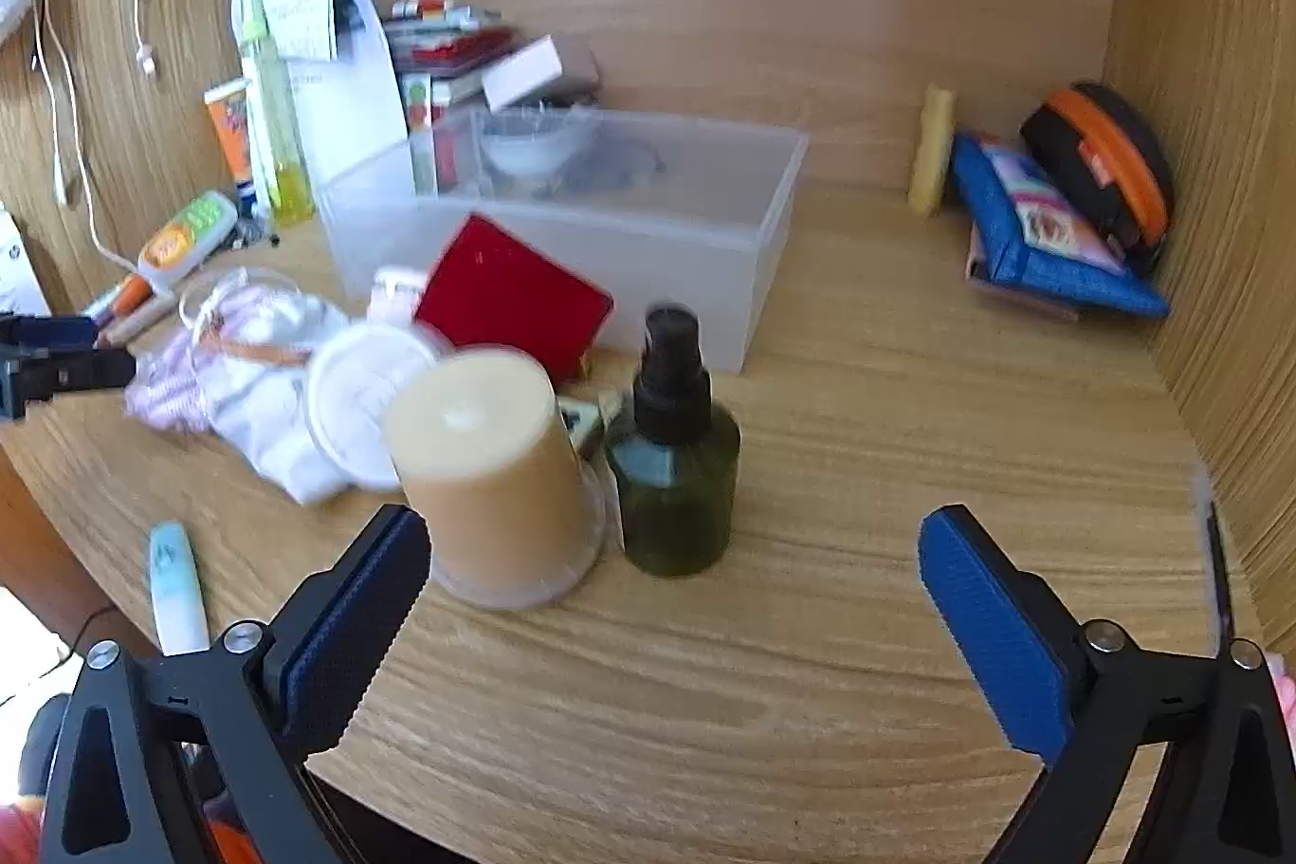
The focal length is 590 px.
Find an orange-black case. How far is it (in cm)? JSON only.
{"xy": [1110, 164], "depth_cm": 26.0}
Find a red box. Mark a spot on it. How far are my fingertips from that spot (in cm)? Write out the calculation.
Where the fingertips would meet: pixel (678, 510), depth ≈ 12.9 cm
Red box: pixel (513, 297), depth ≈ 24.6 cm
Forward = object depth - fingertip depth = 24.6 - 12.9 = 11.7 cm
Right of the fingertips ≈ -7.1 cm
Down from the fingertips ≈ -5.9 cm
Straight-line distance = sqrt(forward^2 + right^2 + down^2) = sqrt(11.7^2 + (-7.1)^2 + (-5.9)^2) = 14.9 cm
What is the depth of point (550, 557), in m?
0.17
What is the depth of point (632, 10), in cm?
43.1
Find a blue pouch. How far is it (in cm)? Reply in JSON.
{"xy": [1044, 230], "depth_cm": 28.2}
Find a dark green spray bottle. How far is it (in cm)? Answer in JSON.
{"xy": [674, 458], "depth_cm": 16.3}
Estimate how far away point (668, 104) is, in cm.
47.3
